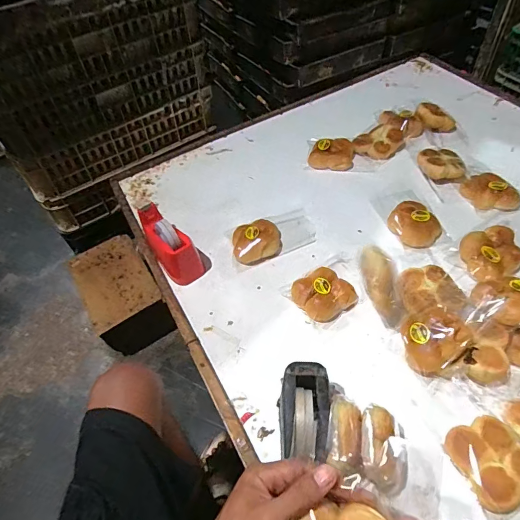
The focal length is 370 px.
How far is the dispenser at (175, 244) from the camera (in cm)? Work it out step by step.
Edge pixels: (144, 206), (194, 281)
Actual size: about 21.1 cm
Size in the image = sqrt((194 - 144)^2 + (281 - 206)^2) = 90 px
Depth = focal length * actual size / size in the image = 370 * 21.1 / 90 = 86.7 cm
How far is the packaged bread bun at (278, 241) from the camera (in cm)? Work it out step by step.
Edge pixels: (232, 252), (310, 222)
Actual size: about 19.7 cm
Size in the image = sqrt((310 - 232)^2 + (252 - 222)^2) = 84 px
Depth = focal length * actual size / size in the image = 370 * 19.7 / 84 = 86.8 cm
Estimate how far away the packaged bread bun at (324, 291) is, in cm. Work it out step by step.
Edge pixels: (297, 279), (336, 318)
Actual size: about 11.3 cm
Size in the image = sqrt((336 - 297)^2 + (318 - 279)^2) = 55 px
Depth = focal length * actual size / size in the image = 370 * 11.3 / 55 = 76.0 cm
